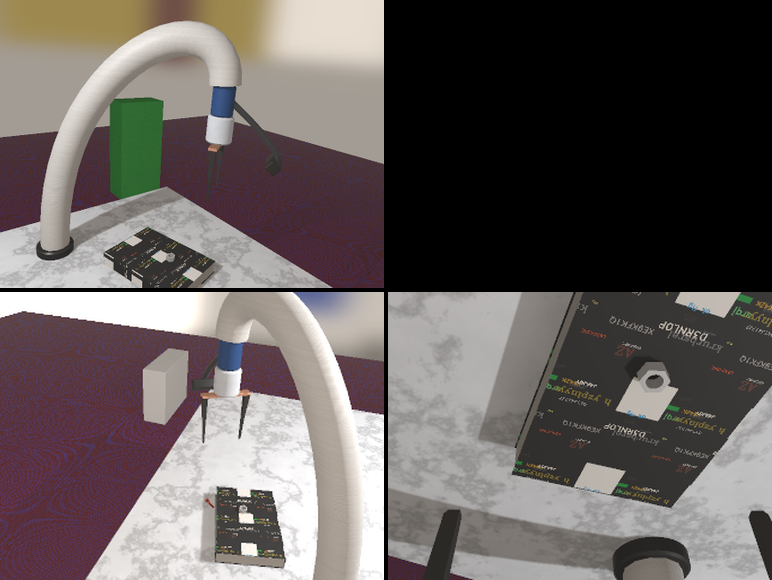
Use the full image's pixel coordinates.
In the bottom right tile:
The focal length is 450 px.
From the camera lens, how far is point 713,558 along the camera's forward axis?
0.566 metres

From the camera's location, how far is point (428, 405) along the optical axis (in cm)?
37.9

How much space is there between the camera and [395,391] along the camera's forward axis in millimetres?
367

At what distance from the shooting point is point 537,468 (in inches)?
15.37

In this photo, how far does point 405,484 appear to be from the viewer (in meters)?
0.453

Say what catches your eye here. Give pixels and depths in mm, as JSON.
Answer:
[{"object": "book", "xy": [680, 324], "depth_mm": 291}, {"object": "nut", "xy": [657, 383], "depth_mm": 319}]

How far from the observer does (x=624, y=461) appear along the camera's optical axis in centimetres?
38.7

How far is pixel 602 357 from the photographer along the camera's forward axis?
30.8 centimetres

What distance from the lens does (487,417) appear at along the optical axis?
390 millimetres

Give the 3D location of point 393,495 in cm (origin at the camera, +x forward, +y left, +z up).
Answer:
(46.6, 19.1, -6.1)
